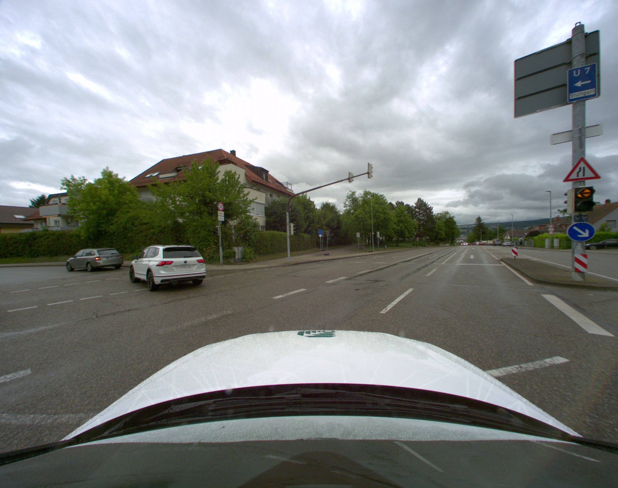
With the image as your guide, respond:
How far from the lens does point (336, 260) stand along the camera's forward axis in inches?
831

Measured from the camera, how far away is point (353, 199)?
124 feet

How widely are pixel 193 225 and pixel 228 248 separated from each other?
3.09 meters

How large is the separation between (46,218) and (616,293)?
56394 millimetres

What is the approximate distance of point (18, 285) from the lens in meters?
9.97

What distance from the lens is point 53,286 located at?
950 cm

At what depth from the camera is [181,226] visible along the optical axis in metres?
18.6

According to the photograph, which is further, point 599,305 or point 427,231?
point 427,231

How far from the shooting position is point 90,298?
7.10 metres

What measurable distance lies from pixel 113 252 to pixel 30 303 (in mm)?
9585

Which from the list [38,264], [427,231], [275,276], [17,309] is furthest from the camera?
[427,231]

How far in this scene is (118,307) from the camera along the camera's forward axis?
6009 mm

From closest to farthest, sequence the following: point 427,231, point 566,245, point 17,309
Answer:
1. point 17,309
2. point 566,245
3. point 427,231

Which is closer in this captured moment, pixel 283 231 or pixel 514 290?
pixel 514 290

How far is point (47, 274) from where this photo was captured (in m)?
14.1

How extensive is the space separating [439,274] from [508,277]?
92.2 inches

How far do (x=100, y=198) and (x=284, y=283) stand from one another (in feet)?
83.6

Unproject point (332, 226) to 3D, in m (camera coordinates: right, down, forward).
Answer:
(3.64, -2.99, 44.63)

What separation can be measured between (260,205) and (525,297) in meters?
25.4

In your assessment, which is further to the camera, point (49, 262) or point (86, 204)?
point (49, 262)

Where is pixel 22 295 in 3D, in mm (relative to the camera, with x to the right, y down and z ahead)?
(-9912, 1773, 7868)

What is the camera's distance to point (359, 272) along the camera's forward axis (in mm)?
11459

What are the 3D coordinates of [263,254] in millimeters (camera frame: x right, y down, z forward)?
(-4668, 1059, 21744)
